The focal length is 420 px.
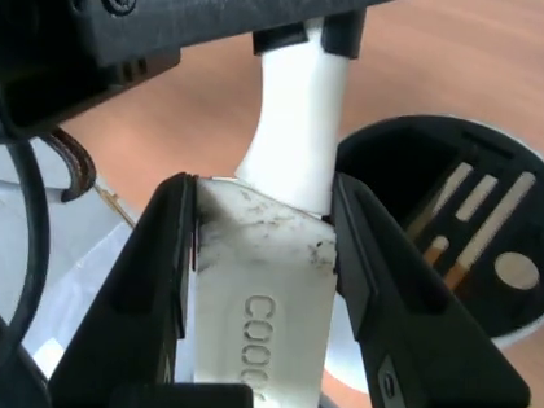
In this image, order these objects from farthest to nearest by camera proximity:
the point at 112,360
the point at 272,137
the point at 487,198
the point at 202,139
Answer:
the point at 202,139 > the point at 487,198 > the point at 272,137 > the point at 112,360

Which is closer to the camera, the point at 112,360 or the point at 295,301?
the point at 112,360

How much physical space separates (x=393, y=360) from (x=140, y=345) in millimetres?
47

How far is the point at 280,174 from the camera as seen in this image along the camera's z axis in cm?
12.4

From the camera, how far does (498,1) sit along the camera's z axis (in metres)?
0.61

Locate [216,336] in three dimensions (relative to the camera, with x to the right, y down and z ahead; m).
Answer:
(-0.017, 0.041, 0.132)

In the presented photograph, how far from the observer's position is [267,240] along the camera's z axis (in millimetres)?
125

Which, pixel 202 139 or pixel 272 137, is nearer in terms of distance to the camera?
pixel 272 137

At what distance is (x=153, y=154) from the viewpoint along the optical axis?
1.809 feet

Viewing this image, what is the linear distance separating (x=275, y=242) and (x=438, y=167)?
17.8cm

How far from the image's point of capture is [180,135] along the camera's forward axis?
56.3cm

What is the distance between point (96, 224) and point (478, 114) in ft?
3.97

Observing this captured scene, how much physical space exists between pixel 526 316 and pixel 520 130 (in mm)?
349

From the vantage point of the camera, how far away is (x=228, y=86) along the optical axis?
1.963 ft

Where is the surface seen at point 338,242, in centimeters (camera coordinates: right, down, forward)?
(1.8, 1.1, 12.3)

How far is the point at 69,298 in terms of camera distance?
1.39m

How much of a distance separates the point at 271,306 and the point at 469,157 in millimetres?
189

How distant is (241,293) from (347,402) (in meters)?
0.30

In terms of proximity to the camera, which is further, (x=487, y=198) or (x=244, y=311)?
(x=487, y=198)

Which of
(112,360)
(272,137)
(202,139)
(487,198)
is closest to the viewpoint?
(112,360)

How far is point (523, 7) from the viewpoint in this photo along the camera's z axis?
60.0cm

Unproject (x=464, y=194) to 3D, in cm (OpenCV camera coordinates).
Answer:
(10.9, -0.6, 25.5)

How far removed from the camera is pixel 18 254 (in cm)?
124.8
